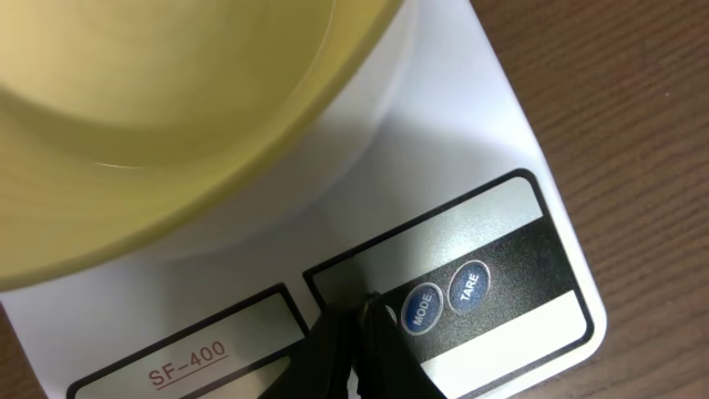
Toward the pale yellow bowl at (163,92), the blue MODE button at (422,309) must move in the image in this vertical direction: up.
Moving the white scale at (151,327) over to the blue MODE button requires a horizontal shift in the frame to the right.
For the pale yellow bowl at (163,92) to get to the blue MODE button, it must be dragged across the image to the right.
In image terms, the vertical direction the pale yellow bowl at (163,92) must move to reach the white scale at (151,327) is down.
